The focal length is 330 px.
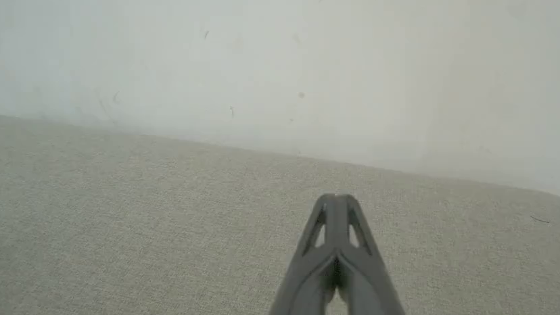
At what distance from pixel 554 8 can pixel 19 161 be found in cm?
68.7

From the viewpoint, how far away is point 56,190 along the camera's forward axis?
0.383 metres

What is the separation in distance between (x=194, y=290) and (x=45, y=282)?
113mm

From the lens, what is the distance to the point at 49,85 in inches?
27.98

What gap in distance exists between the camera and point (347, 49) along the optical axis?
0.488 m

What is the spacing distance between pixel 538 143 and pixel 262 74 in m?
0.452

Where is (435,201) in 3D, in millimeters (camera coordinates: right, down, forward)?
(180, 51, 370)

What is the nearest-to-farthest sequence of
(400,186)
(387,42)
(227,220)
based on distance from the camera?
(227,220) → (400,186) → (387,42)

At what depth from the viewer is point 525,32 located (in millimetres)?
397

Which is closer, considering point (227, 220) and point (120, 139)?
point (227, 220)

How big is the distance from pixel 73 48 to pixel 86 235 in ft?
1.494

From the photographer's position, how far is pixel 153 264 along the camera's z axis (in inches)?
11.42

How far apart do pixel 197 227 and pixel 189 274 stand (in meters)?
0.055

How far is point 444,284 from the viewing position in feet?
0.870

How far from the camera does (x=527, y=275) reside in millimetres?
273

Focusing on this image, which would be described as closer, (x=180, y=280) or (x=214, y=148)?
(x=180, y=280)

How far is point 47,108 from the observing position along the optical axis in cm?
74.6

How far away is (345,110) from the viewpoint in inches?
21.30

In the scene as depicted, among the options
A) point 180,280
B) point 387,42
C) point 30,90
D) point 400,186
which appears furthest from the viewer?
point 30,90

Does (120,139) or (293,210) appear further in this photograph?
(120,139)

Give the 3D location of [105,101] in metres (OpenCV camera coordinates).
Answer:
(-0.325, -0.106, 0.688)

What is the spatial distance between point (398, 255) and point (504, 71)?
1.082 feet

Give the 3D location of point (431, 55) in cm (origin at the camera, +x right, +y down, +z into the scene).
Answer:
(21.5, -14.7, 45.3)
